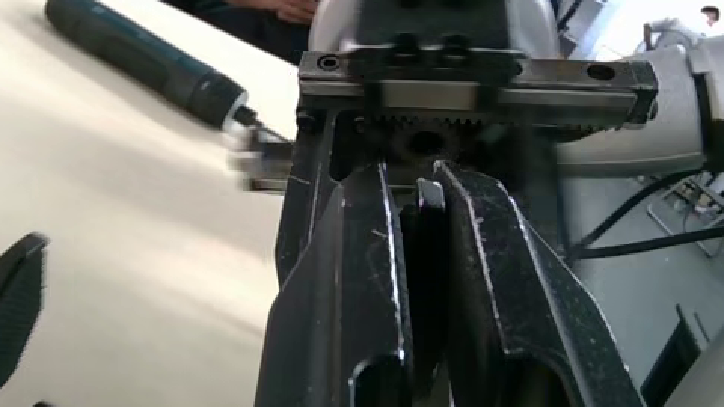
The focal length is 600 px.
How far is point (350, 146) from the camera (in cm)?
13.5
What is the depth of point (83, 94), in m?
0.415
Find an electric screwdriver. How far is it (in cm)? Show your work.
Position in the image: (201, 91)
Edges: (140, 83), (165, 41)
Size in the image = √((165 - 140)² + (83 - 41)²) = 49 px
True size ≈ 3.8 cm
Depth = focal length · true size / size in the image = 600 · 3.8 / 49 = 46.5 cm
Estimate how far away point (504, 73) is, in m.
0.128
